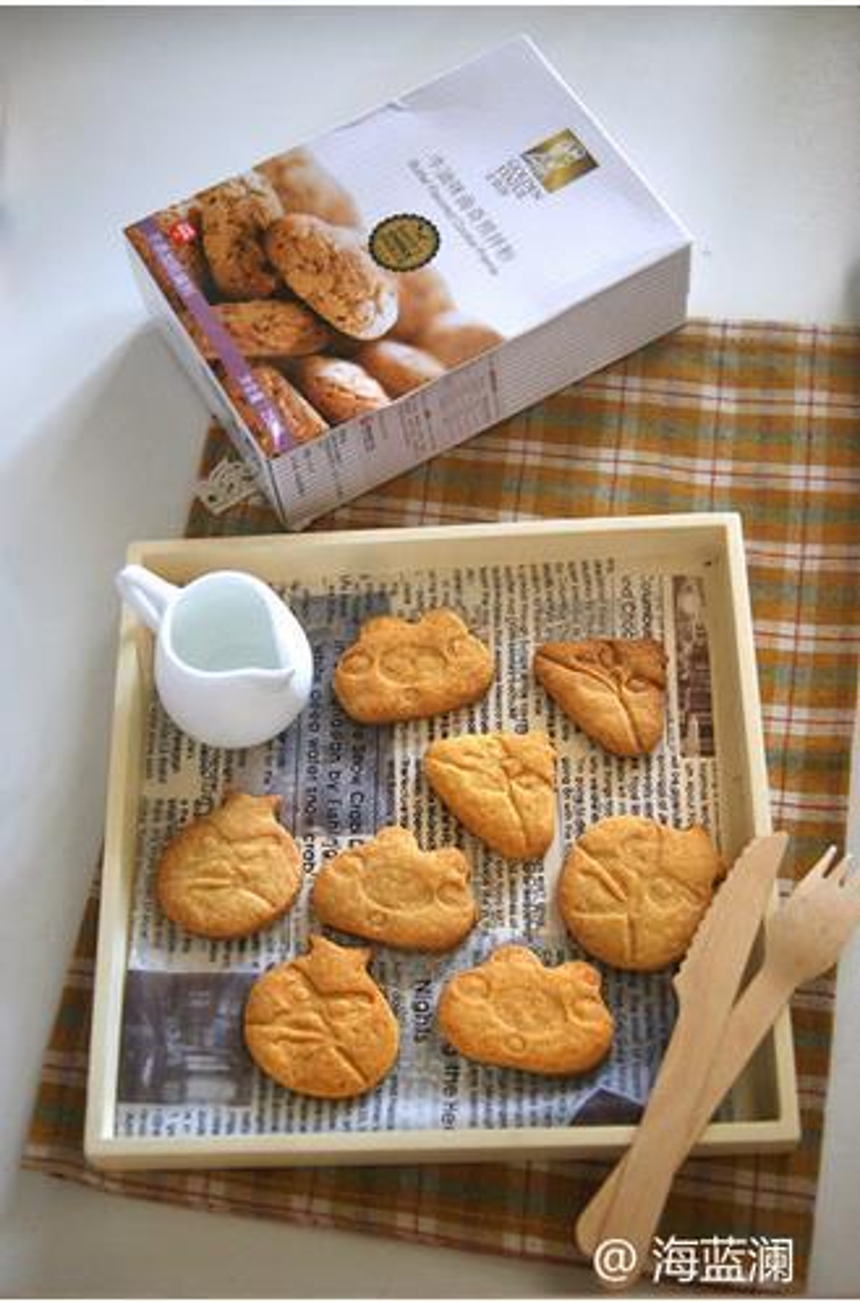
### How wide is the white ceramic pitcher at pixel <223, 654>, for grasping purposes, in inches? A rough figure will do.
Somewhere near 3 inches.

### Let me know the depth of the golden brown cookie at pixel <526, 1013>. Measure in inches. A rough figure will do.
It's 33 inches away.

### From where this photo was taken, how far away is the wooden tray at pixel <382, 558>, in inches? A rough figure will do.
Estimated at 37 inches.

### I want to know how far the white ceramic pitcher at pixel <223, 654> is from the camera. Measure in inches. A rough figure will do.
I'd estimate 36 inches.

